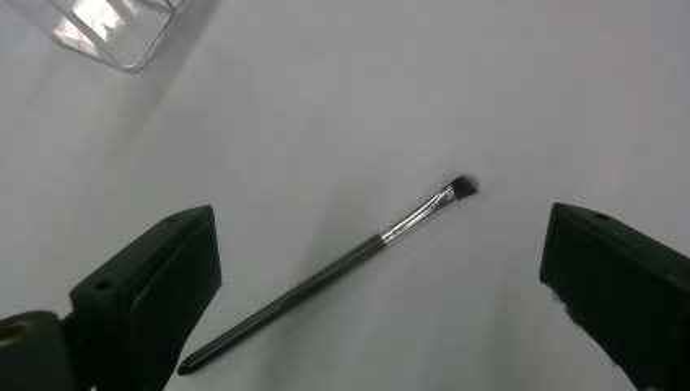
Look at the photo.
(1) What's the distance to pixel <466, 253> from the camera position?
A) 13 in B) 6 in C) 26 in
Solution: B) 6 in
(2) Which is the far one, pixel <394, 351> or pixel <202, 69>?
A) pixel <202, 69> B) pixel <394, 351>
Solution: A) pixel <202, 69>
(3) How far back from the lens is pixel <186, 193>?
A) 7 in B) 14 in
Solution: A) 7 in
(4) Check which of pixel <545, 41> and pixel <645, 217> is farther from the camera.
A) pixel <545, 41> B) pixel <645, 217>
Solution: A) pixel <545, 41>
